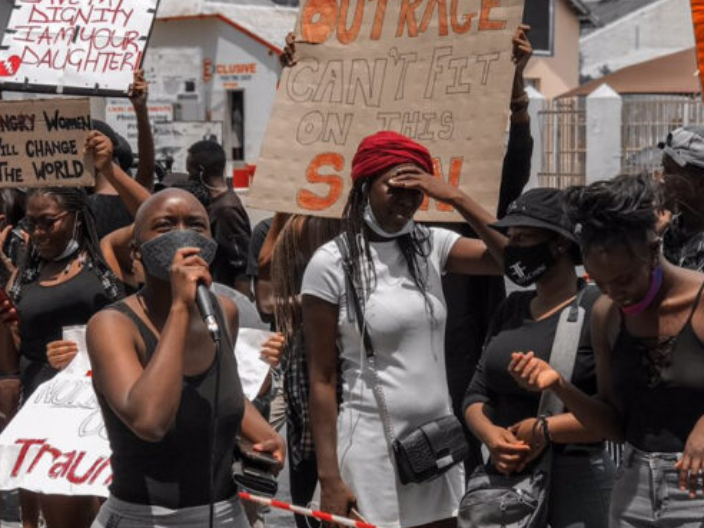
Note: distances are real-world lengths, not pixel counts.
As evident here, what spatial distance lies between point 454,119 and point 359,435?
4.49 feet

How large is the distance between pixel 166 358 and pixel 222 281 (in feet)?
22.1

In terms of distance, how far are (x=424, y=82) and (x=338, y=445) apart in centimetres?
158

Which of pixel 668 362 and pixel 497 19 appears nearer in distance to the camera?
pixel 668 362

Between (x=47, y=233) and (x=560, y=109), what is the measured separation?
1481 cm

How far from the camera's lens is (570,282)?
4.53m

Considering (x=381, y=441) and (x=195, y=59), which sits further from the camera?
(x=195, y=59)

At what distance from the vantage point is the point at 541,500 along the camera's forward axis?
4300mm

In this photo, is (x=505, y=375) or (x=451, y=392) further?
(x=451, y=392)

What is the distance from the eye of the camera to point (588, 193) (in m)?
3.80

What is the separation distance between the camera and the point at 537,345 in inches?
174

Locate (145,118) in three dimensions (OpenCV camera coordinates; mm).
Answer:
(-980, -692, 6750)

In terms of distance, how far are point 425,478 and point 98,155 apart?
2.71 meters

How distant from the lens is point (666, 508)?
12.8 feet

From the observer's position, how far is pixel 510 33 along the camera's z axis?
5.28 metres

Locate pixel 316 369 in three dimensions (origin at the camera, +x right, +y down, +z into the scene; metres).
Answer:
(-0.12, 0.35, 4.74)

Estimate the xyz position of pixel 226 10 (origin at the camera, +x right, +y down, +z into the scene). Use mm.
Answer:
(-3680, -7451, 41759)

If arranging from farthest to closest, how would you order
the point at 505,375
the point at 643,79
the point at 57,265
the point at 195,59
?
the point at 195,59
the point at 643,79
the point at 57,265
the point at 505,375

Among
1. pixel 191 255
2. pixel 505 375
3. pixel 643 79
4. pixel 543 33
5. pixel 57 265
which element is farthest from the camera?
pixel 643 79

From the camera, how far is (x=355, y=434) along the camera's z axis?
4.74 m

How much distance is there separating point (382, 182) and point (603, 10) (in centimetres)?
6314

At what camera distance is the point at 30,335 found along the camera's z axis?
20.3 feet

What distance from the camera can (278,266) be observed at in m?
6.08
